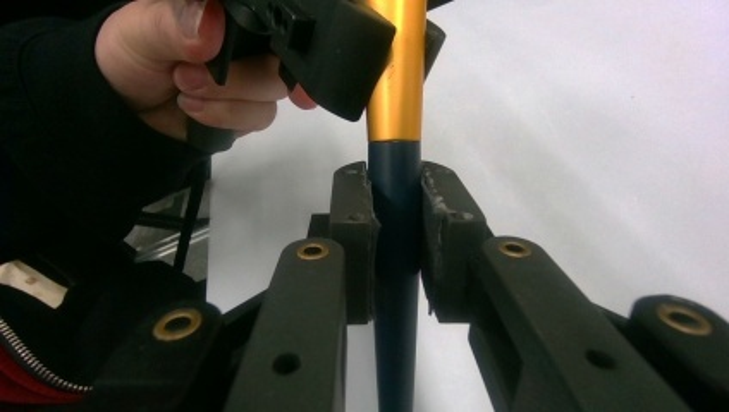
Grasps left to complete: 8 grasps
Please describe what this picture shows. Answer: The black jaws of a gripper are positioned on either side of a gold and dark blue cylindrical object above a pale surface, while a person's hand holds a black tool at the upper left.
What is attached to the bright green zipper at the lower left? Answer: The zipper at the lower left is silver rather than bright green, and it is attached to red and black fabric.
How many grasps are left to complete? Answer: There are 8 grasps left to complete.
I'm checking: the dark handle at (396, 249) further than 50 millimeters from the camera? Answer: yes
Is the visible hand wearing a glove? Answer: No, the visible hand is bare.
